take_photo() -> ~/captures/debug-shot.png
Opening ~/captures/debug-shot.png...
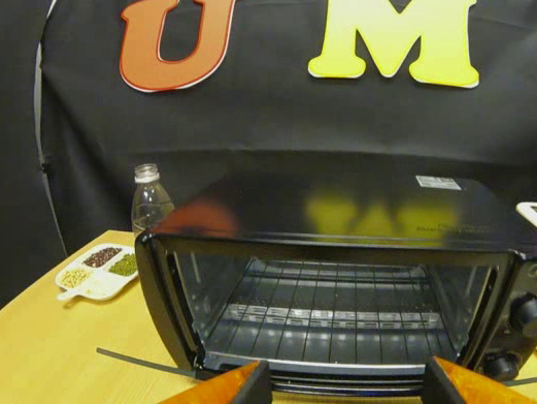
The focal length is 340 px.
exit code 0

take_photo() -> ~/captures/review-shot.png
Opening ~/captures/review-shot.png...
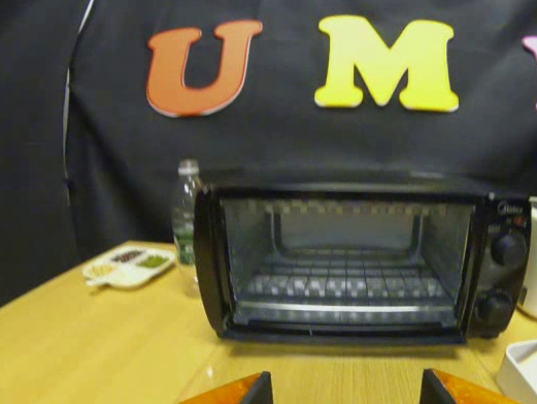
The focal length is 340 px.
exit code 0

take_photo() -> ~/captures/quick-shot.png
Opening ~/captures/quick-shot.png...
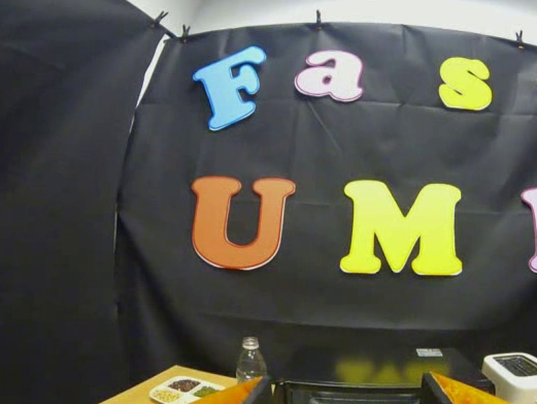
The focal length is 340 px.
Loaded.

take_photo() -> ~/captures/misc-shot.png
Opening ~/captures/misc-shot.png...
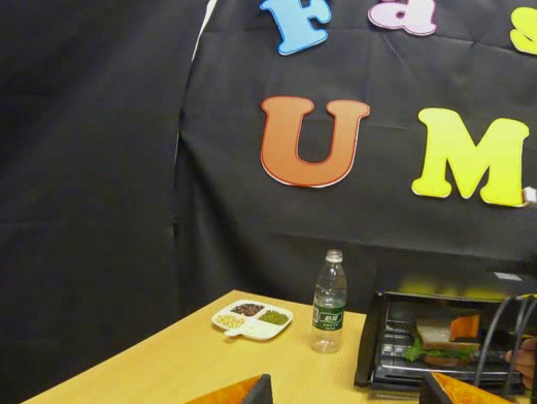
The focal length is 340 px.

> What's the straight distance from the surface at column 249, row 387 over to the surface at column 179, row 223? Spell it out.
Thirty-six inches.
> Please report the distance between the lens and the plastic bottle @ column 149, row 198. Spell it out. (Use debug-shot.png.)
Fifteen inches.
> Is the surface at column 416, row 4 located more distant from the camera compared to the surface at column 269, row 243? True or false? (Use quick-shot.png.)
True.
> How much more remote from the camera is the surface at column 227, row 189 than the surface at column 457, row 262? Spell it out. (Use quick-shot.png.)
Eight inches.
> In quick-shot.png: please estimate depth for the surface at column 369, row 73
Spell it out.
Thirty-nine inches.
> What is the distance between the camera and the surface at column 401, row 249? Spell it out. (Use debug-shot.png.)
Seven inches.
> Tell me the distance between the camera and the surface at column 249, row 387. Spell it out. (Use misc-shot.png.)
Five inches.
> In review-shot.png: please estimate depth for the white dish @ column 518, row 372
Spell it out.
Seven inches.
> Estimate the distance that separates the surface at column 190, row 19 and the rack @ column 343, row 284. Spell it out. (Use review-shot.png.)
Thirty-three inches.
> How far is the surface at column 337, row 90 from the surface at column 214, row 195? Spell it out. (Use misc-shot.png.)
Twenty inches.
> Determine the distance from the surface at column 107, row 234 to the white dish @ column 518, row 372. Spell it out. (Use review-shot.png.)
Thirty-eight inches.
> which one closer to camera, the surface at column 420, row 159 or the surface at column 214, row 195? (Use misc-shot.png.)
The surface at column 420, row 159.
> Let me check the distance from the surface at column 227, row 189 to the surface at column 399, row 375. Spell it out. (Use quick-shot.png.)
Twenty-nine inches.
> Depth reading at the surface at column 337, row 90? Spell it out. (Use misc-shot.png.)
Thirty-five inches.
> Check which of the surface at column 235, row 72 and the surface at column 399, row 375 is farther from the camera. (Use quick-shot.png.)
The surface at column 235, row 72.
